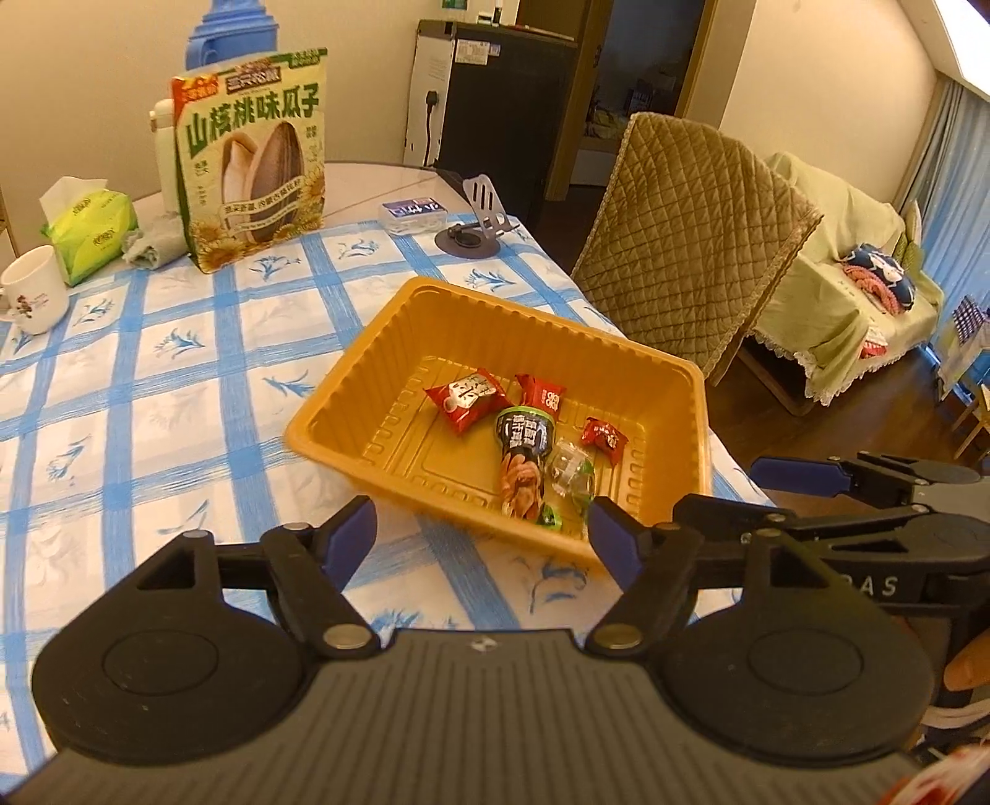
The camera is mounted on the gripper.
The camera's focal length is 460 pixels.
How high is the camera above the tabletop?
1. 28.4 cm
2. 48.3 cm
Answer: 1.
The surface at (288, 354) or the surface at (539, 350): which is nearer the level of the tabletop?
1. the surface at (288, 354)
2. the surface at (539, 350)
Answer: 1.
